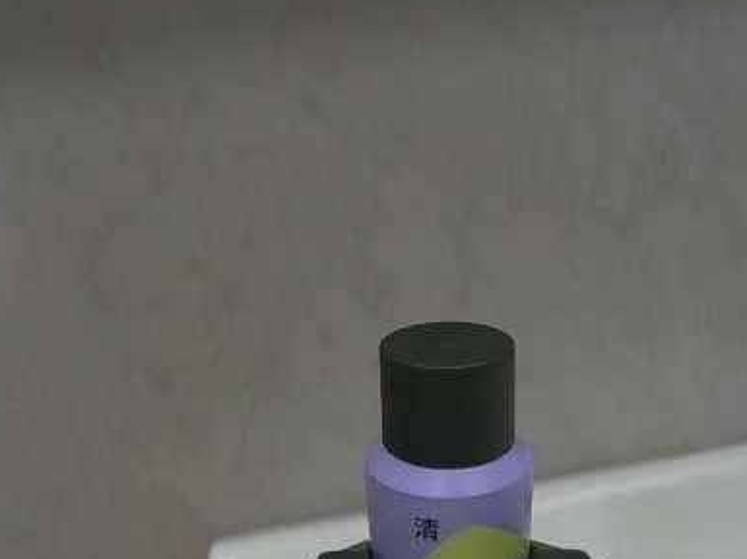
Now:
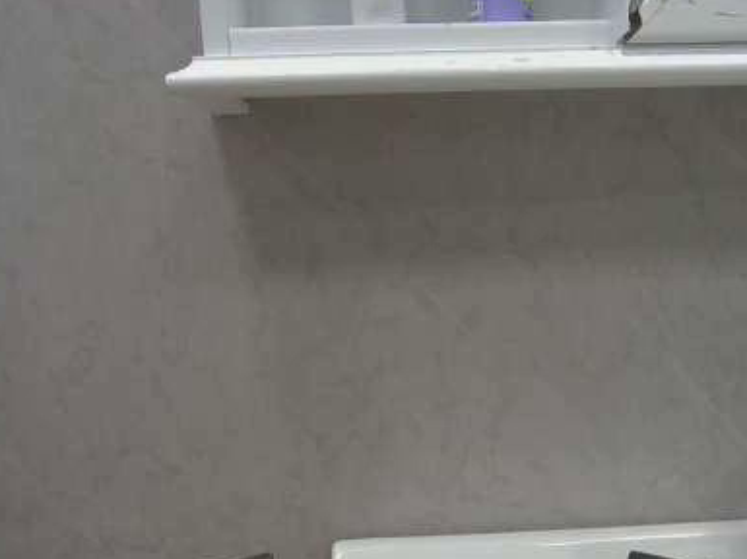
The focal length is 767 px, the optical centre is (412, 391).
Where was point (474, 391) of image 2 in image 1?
[418, 262]
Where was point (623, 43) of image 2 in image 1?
out of view
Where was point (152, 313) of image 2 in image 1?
out of view
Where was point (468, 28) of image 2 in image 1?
out of view
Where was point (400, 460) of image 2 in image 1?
[306, 396]
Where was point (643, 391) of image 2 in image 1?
[691, 237]
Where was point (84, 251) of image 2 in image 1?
out of view
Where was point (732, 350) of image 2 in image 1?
out of view
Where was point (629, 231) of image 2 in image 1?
out of view
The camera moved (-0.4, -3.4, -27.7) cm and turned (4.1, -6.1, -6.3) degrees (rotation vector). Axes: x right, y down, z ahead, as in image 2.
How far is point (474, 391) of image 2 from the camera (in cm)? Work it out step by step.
Same point in image 1: (418, 262)
Lens distortion: small
Corrected for the turn = (418, 262) rotated by (-4.1, 6.1, 6.3) degrees = (511, 323)
Disparity in y = 323 - 391 = -68 px
Pixels from centre = 323 - 391 = -68 px
Depth = (focal length · move down - pixels from centre · move ahead) / disparity = (767 · (-3.4) - (-68) · (-27.7)) / (-68) = (-2607.8 - 1883.6) / (-68) = -4491.4 / (-68) = 66.0 cm
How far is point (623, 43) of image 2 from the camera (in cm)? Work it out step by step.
Same point in image 1: out of view, so can't triangulate
Depth ≈ 50.0 cm
